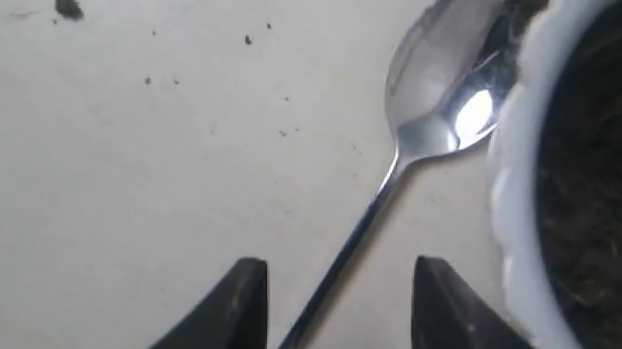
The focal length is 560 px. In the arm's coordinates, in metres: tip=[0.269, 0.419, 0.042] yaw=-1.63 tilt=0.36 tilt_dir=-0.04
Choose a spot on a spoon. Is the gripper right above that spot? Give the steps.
Spoon: pixel (443, 94)
Spot straight below the gripper: (342, 253)
Gap right in the image ~ 0.030 m
Gap up in the image ~ 0.050 m
Image right, in the arm's axes = (cos(yaw), sin(yaw)) = (cos(-1.63), sin(-1.63)) = (-0.059, -0.998)
Image up, in the arm's axes = (-sin(yaw), cos(yaw)) = (0.998, -0.059)
Move = gap right * image right + gap up * image up = 0.030 * (-0.059, -0.998) + 0.050 * (0.998, -0.059) = (0.048, -0.033) m
Goal = tip + move = (0.269, 0.419) + (0.048, -0.033) = (0.317, 0.386) m
Length of the move = sqrt(0.048**2 + (-0.033)**2) = 0.058 m
Lined up (within 0.02 m)? 0.058 >= 0.02, so no
